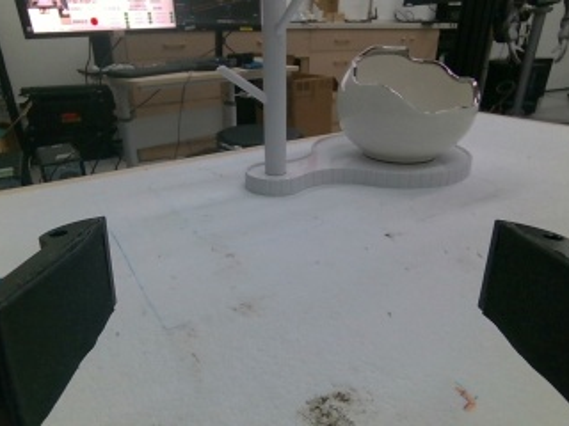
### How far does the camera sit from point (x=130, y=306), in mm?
203 millimetres.

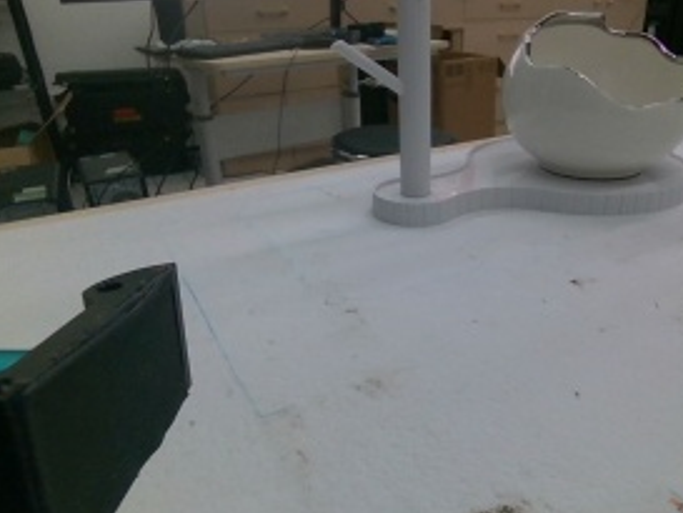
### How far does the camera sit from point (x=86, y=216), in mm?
393 millimetres.

